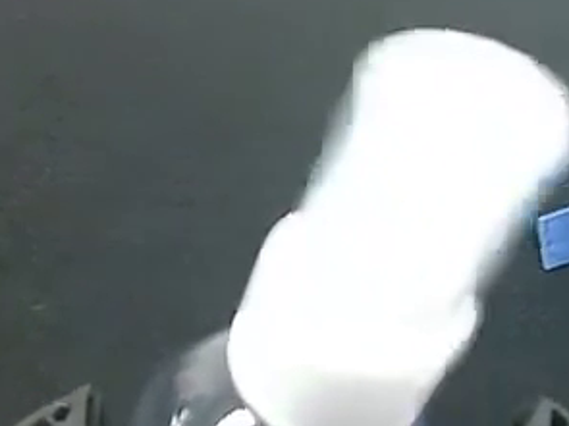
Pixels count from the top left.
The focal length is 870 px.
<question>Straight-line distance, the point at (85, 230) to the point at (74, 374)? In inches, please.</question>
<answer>2.0</answer>
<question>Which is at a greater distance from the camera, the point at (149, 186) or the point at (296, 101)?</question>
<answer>point at (296, 101)</answer>
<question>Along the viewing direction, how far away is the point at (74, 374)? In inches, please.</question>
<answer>8.2</answer>
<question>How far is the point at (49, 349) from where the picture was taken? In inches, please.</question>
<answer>8.4</answer>
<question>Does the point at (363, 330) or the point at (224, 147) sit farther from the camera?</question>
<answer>point at (224, 147)</answer>
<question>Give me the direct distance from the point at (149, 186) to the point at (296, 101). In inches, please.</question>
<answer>3.1</answer>
